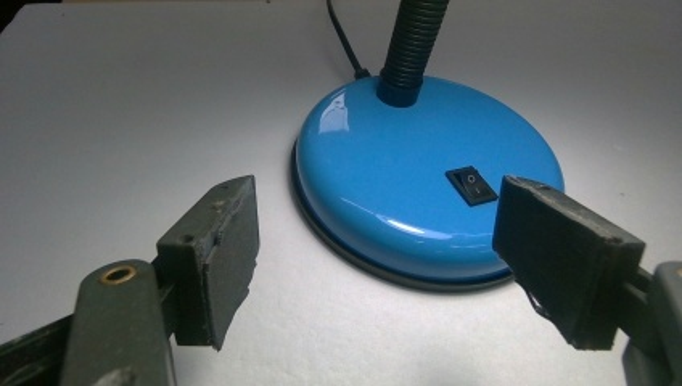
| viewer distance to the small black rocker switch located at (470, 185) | 16 centimeters |
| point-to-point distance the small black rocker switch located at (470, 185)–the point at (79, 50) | 29 centimeters |
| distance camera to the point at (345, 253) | 15 centimeters |
